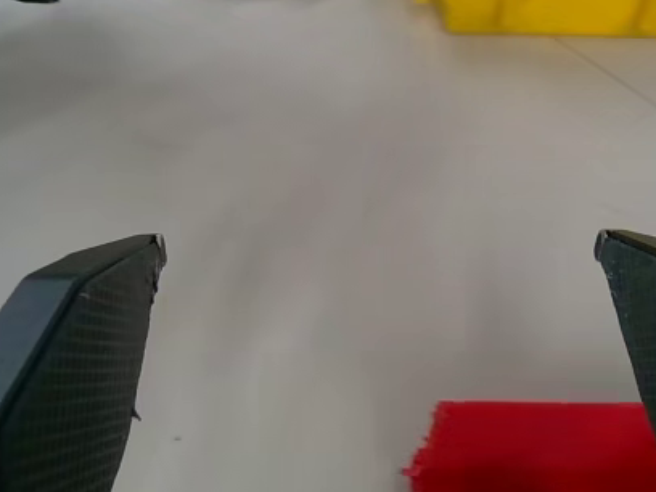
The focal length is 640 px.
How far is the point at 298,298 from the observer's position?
0.752 feet

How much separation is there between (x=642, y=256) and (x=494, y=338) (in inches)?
5.17

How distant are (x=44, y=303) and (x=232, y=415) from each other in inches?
5.24

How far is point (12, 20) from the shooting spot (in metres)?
0.368

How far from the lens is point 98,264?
0.081 metres

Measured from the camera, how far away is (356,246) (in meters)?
0.249

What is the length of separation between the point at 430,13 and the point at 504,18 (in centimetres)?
5.1

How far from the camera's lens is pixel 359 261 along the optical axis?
0.797ft

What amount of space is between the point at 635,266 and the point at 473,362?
123mm

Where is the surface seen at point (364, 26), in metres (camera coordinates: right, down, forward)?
(0.022, -0.135, 0.384)

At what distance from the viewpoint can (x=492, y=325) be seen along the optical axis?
22.1cm

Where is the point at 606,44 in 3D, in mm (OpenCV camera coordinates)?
(175, -127, 385)

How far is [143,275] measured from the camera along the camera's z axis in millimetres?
96

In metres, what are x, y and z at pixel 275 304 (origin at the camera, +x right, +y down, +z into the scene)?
(-0.018, 0.020, 0.227)

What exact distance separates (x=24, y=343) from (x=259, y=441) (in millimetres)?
134

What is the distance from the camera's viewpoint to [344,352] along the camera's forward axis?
0.697ft

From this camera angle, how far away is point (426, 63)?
0.357 m

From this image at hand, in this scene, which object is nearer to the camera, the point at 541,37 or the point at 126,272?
the point at 126,272

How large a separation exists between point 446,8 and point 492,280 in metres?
0.204
